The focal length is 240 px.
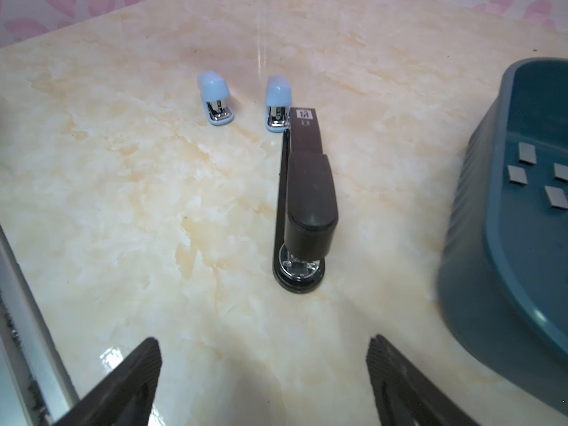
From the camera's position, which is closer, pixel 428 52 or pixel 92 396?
pixel 92 396

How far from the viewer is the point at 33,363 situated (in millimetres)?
130

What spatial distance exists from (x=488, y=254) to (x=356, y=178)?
120 mm

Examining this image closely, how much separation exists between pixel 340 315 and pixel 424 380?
0.291ft

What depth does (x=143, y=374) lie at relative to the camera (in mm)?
77

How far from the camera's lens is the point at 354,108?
0.280 meters

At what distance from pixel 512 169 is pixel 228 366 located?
0.909 ft

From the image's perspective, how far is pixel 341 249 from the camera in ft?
0.608

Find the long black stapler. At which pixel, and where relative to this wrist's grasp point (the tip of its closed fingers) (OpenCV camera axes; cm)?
(307,192), offset (2.2, -6.1, 3.9)

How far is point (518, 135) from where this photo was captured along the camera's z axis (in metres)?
0.256

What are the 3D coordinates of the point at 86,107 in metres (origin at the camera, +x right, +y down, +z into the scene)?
(-0.233, -0.117, 0.260)

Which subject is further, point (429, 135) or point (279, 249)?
point (429, 135)

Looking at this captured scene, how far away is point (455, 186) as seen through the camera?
0.741ft

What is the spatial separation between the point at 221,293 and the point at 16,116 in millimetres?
315

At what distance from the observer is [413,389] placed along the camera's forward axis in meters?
0.070

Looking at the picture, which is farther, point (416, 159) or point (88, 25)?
point (88, 25)

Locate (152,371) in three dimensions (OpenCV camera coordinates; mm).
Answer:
(-49, 55, 84)

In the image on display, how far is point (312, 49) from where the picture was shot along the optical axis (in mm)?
353
